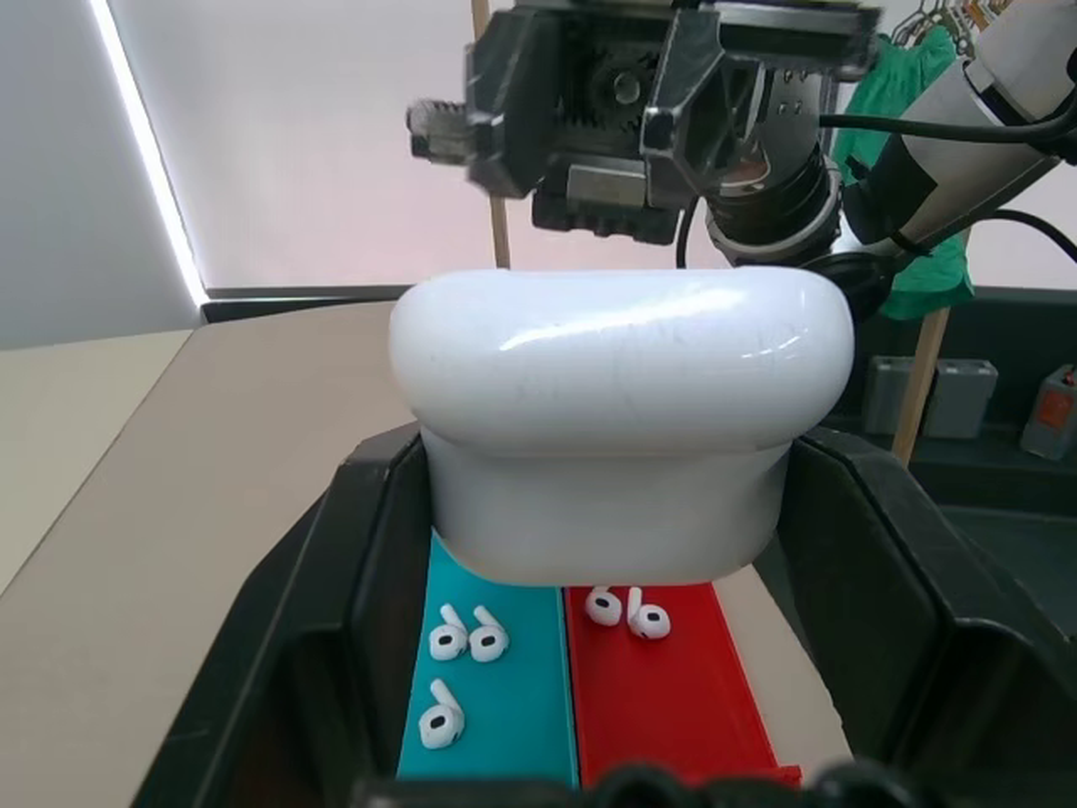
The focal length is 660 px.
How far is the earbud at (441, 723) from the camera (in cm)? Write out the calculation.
Actual span: about 2.8 cm
Endpoints: (441, 680), (441, 748)
Span in pixels = 748 - 680 = 68 px
Depth = focal length * actual span / span in pixels = 660 * 2.8 / 68 = 27.2 cm
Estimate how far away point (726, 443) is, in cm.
7.8
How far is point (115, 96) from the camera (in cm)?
103.1
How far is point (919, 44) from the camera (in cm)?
85.0
